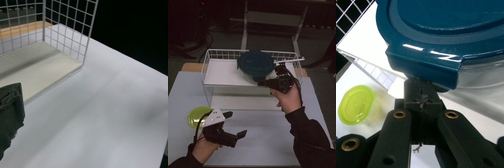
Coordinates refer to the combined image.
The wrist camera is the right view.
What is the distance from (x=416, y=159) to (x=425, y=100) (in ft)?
0.915

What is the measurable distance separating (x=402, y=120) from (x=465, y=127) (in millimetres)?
27

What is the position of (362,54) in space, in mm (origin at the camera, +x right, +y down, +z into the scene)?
(-86, -43, 217)

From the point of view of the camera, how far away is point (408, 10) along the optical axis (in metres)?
0.117

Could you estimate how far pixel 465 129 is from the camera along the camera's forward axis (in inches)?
2.51

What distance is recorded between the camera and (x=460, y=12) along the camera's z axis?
9.1cm

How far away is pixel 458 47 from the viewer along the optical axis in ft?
0.277

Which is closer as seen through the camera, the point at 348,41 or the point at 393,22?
the point at 393,22

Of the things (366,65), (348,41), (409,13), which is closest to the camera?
(409,13)

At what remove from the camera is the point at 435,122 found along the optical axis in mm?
79

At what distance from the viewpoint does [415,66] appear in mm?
94

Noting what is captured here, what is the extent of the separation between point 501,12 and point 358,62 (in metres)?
0.515

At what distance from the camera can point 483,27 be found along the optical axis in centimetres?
8.4

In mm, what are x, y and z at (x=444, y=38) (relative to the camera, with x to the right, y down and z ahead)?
(14, -26, 90)

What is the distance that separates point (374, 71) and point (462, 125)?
17.49 inches

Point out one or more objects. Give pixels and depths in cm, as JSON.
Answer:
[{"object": "yellow-green lid", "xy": [356, 104], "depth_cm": 36.2}, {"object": "teal lid", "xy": [463, 31], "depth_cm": 8.7}]

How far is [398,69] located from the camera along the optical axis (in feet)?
0.366

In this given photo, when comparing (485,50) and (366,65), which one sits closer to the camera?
(485,50)
